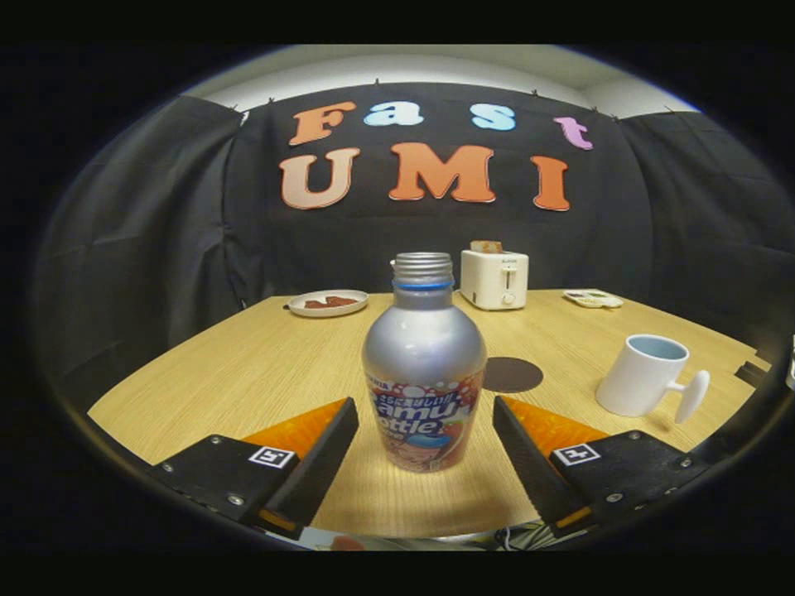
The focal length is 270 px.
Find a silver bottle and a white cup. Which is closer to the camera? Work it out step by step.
Silver bottle: pixel (422, 350), depth ≈ 11.6 cm
White cup: pixel (628, 391), depth ≈ 17.6 cm
Comparison: 11.6 < 17.6
Closer to the camera: silver bottle
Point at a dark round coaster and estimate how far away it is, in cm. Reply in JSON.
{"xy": [511, 373], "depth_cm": 28.8}
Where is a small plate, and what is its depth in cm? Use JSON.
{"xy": [338, 311], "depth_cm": 53.2}
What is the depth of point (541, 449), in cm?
8.3
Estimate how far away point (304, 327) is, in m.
0.474
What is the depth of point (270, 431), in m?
0.098
